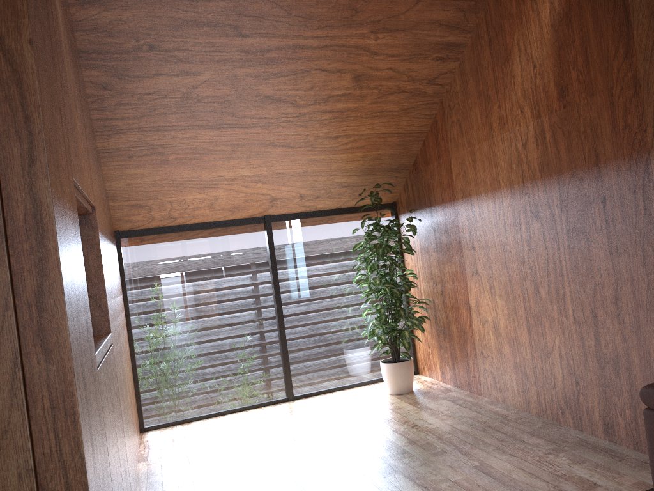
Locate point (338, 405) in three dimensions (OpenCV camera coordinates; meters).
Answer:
(0.01, 1.21, 4.40)

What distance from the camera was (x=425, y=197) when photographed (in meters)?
4.57

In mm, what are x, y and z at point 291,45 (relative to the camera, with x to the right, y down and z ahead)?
(-266, -1210, 3367)

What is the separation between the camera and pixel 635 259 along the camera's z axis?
8.76 ft

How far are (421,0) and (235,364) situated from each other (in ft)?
9.93

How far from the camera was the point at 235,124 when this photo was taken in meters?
3.77

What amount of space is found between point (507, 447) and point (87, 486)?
2.28 m

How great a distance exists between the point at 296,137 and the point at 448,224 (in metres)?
1.31

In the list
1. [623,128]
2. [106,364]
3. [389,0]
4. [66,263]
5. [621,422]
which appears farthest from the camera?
[389,0]

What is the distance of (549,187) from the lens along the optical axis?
317 centimetres

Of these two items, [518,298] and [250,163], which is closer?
[518,298]

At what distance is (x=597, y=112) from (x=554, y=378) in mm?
1528

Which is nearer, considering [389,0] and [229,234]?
[389,0]

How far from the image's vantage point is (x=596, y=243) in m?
2.89

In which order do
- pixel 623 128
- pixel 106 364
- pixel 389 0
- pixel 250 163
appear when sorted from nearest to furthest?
pixel 106 364 → pixel 623 128 → pixel 389 0 → pixel 250 163

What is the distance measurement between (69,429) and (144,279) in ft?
10.0

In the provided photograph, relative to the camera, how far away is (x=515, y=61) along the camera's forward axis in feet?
10.9

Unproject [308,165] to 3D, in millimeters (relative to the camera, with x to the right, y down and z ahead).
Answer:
(-215, -639, 4335)

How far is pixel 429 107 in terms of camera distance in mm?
4170

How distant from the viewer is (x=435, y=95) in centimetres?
408

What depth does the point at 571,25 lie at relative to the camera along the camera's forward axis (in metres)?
2.87

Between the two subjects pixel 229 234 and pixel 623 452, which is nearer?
pixel 623 452

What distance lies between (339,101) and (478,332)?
190 centimetres
